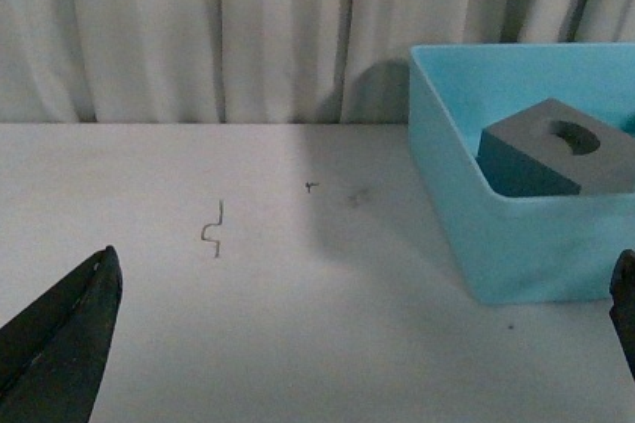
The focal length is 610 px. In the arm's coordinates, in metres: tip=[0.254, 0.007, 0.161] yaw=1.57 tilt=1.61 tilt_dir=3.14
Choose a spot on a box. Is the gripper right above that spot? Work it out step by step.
Box: at (587, 242)
Spot straight below the gripper: below the image
Offset right in the image ≈ 0.187 m
Offset up in the image ≈ 0.231 m
Image right, in the arm's axes = (cos(yaw), sin(yaw)) = (cos(1.57), sin(1.57)) = (0.001, 1.000)
Image up, in the arm's axes = (-sin(yaw), cos(yaw)) = (-1.000, 0.001)
Move = offset right · image right + offset up · image up = 0.187 · (0.001, 1.000) + 0.231 · (-1.000, 0.001) = (-0.231, 0.187) m
Target = tip + move = (0.254, 0.007) + (-0.231, 0.187) = (0.023, 0.194) m
Length of the move = √((-0.231)² + 0.187²) = 0.297 m
Lined up (within 0.02 m)? 0.297 ≥ 0.02, so no
